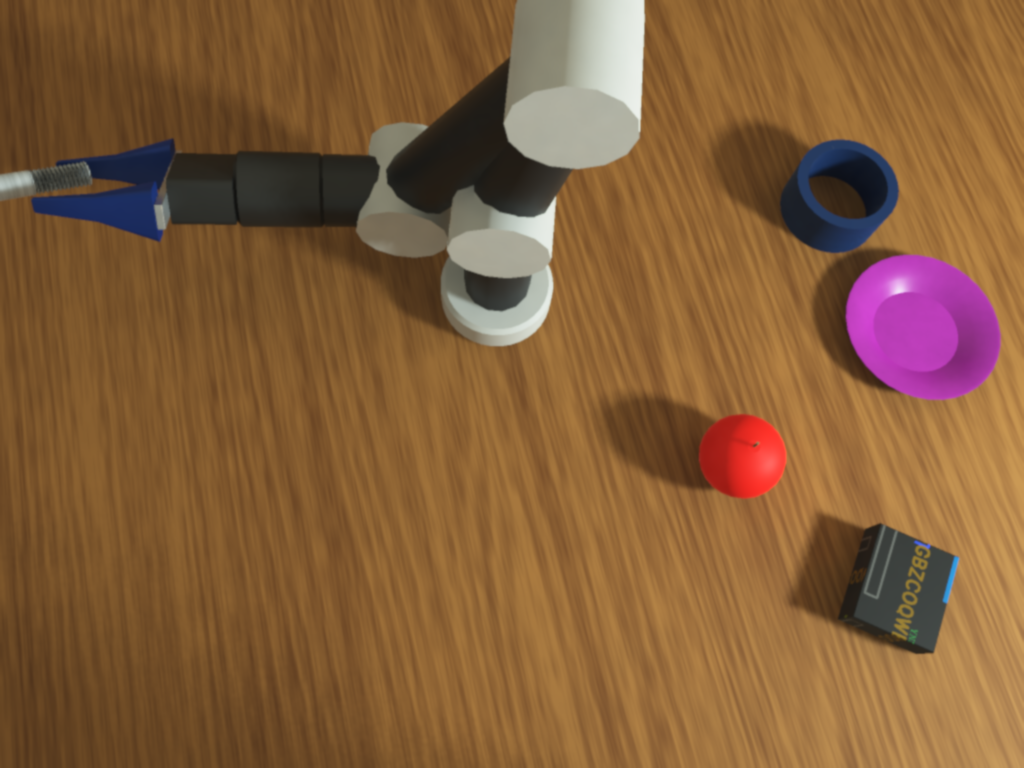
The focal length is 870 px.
1. What's the depth to the bolt @ x=43, y=180? Answer in cm. Round it.
Looks like 69 cm.
2. Which would the camera see as farther away: the plate @ x=923, y=327 or the box @ x=899, y=589?
I think the plate.
3. What is the depth value of the point at x=864, y=192? Answer in cm. Round it.
87 cm or so.
4. Is the point at x=426, y=570 less than 30 cm out from the lens? Answer yes or no.
no
5. The point at x=914, y=342 — depth? Answer in cm. Round it.
I'd estimate 82 cm.
6. between the point at x=954, y=64 and the point at x=875, y=353 which is further from camera
It would be the point at x=954, y=64.
